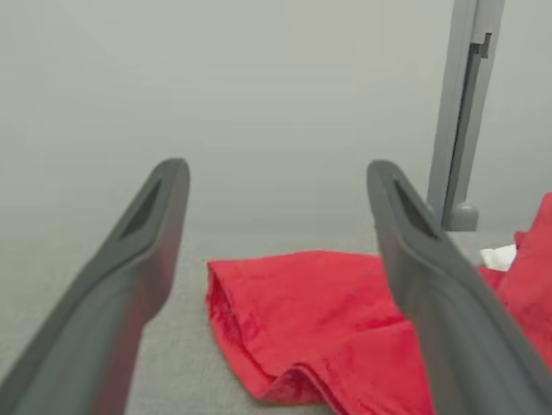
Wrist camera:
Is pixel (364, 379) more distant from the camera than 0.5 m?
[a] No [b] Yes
a
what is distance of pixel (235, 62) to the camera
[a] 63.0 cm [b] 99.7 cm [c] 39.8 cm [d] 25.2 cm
a
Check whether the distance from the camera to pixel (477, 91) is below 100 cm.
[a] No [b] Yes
b
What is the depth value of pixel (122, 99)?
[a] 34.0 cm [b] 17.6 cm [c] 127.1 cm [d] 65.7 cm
d
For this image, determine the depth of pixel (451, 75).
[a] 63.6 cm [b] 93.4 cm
a
